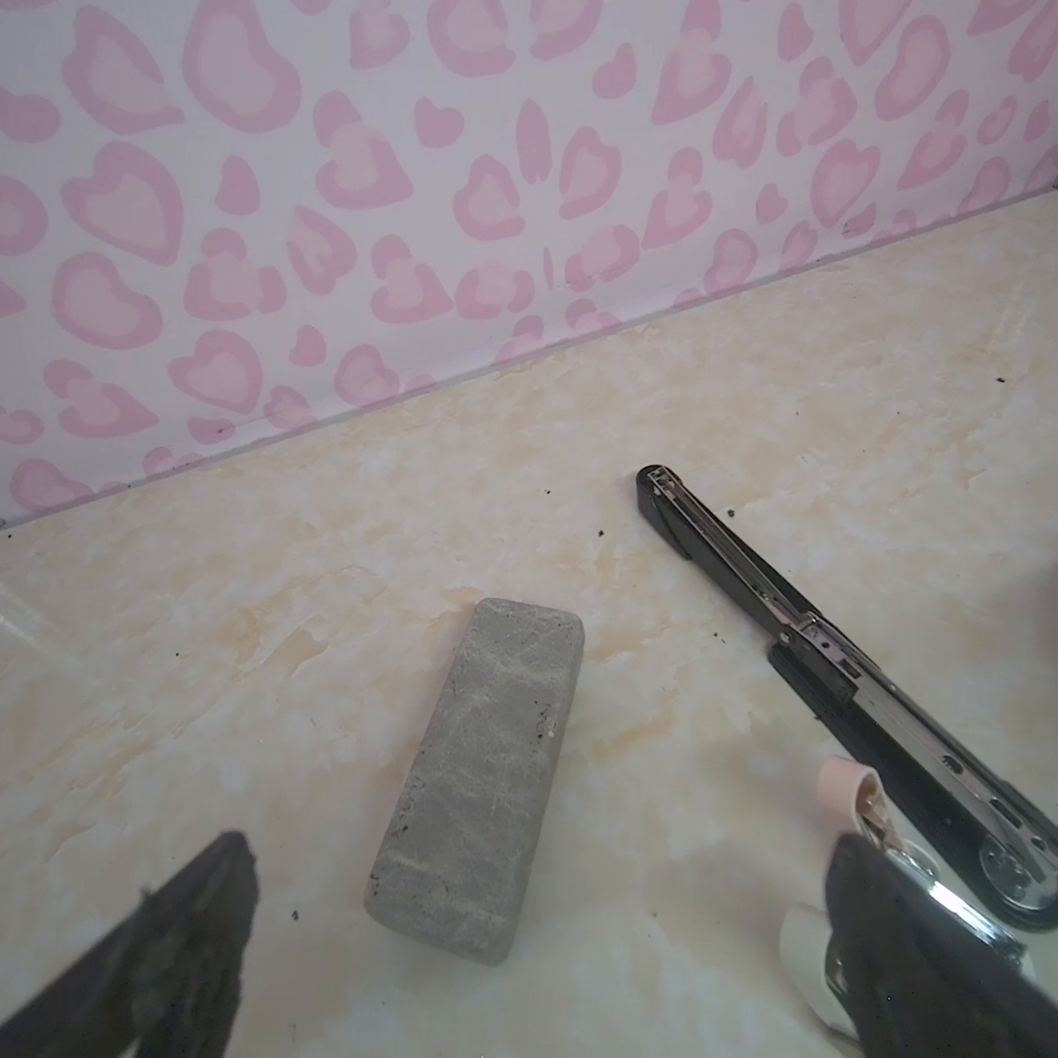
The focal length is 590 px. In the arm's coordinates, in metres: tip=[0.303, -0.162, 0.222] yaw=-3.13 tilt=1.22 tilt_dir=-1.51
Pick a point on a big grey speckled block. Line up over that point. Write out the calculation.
Big grey speckled block: at (480, 778)
Going straight down, the gripper lands at: (593, 1027)
Error right in the picture ≈ -0.046 m
Error up in the picture ≈ 0.087 m
Picture right, in the arm's axes = (cos(yaw), sin(yaw)) = (cos(-3.13), sin(-3.13)) = (-1.000, -0.012)
Picture up, in the arm's axes = (-sin(yaw), cos(yaw)) = (0.012, -1.000)
Move = error right × picture right + error up × picture up = -0.046 × (-1.000, -0.012) + 0.087 × (0.012, -1.000) = (0.047, -0.086) m
Goal = tip + move = (0.303, -0.162) + (0.047, -0.086) = (0.350, -0.248) m
Distance to move = √(0.047² + (-0.086)²) = 0.098 m
Lined up already (within 0.02 m)? 0.098 ≥ 0.02, so no
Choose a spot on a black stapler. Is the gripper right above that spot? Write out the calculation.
Black stapler: at (808, 631)
Going straight down, the gripper lands at: (593, 1027)
Error right in the picture ≈ 0.129 m
Error up in the picture ≈ 0.152 m
Picture right, in the arm's axes = (cos(yaw), sin(yaw)) = (cos(-3.13), sin(-3.13)) = (-1.000, -0.012)
Picture up, in the arm's axes = (-sin(yaw), cos(yaw)) = (0.012, -1.000)
Move = error right × picture right + error up × picture up = 0.129 × (-1.000, -0.012) + 0.152 × (0.012, -1.000) = (-0.127, -0.154) m
Goal = tip + move = (0.303, -0.162) + (-0.127, -0.154) = (0.176, -0.316) m
Distance to move = √((-0.127)² + (-0.154)²) = 0.200 m
Lined up (within 0.02 m)? 0.200 ≥ 0.02, so no
